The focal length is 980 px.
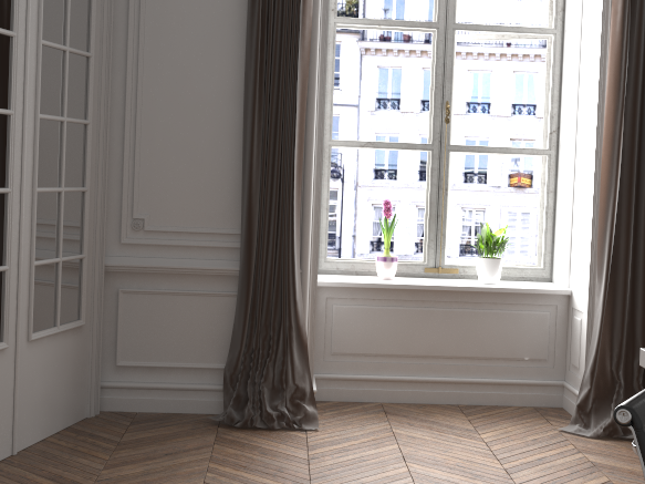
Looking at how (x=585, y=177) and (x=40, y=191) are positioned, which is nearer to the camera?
(x=40, y=191)

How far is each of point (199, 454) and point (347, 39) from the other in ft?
16.6

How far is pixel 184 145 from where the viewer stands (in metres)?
5.17

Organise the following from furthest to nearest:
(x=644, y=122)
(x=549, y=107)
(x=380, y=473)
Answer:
1. (x=549, y=107)
2. (x=644, y=122)
3. (x=380, y=473)

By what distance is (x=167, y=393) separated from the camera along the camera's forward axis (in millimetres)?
5235

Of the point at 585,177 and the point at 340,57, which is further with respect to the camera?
the point at 340,57

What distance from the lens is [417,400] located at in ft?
18.6

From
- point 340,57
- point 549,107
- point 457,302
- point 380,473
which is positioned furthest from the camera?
point 340,57

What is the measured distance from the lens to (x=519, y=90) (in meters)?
8.69

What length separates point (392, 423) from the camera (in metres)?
5.19

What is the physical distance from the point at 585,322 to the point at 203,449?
219cm

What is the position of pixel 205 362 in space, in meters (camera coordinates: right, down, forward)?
(-0.62, 0.64, 5.26)

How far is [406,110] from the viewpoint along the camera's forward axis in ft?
28.7

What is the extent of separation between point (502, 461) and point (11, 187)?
2531 mm

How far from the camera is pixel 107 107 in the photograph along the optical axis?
16.5 ft

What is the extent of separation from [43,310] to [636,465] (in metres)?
2.85

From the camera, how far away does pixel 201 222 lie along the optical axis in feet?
17.1

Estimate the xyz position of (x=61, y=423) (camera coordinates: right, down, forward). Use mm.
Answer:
(-1267, 879, 4822)

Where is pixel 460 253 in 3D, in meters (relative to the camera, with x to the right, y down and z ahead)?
(1.25, 0.10, 8.83)

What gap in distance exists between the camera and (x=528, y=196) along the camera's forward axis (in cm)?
874

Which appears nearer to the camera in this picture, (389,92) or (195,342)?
(195,342)

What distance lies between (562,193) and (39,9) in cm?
315

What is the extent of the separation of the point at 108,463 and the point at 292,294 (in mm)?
1325
